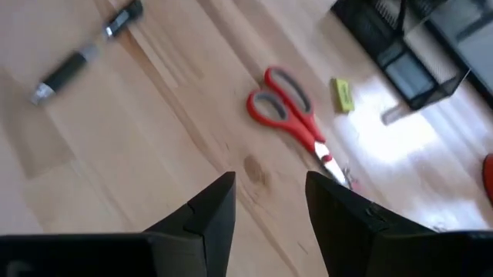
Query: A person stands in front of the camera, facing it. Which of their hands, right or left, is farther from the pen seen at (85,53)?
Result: left
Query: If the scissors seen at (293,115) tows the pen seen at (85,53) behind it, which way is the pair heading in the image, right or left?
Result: right
